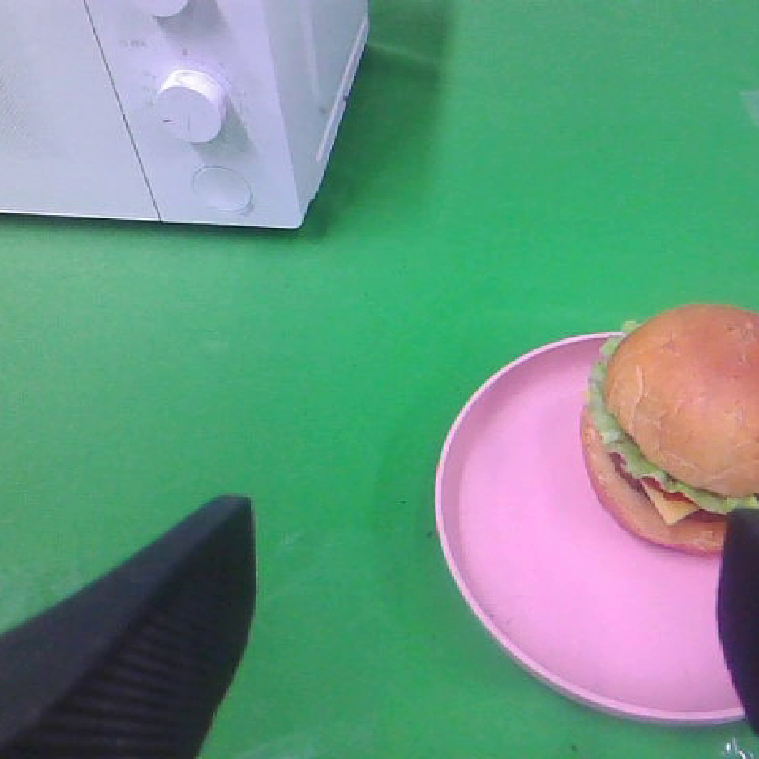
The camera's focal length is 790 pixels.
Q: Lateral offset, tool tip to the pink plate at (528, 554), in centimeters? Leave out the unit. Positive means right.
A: +1.9
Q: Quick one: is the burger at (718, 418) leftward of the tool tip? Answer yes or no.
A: No.
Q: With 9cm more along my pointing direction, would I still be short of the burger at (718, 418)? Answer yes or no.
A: Yes.
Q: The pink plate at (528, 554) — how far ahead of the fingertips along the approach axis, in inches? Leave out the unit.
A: 8.5
